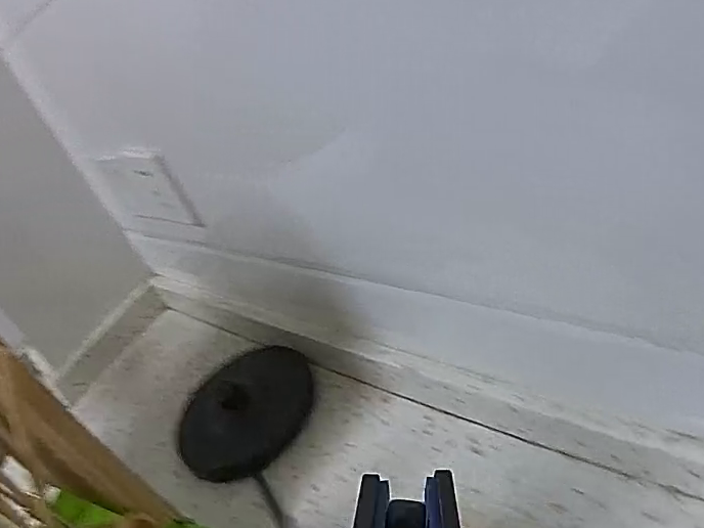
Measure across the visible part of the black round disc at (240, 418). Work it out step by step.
Real size ≈ 15.7 cm
Edge pixels: (190, 469), (303, 356)
Size in pixels = √((303 − 190)² + (469 − 356)²) = 160 px
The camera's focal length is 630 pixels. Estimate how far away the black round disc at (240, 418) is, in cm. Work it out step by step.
Distance = focal length × real size ÷ size in pixels = 630 × 15.7 ÷ 160 = 61.8 cm
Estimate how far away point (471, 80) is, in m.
0.27
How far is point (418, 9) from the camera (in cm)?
25.2
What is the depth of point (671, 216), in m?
0.26
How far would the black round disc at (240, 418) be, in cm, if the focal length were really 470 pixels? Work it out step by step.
Distance = focal length × real size ÷ size in pixels = 470 × 15.7 ÷ 160 = 46.1 cm
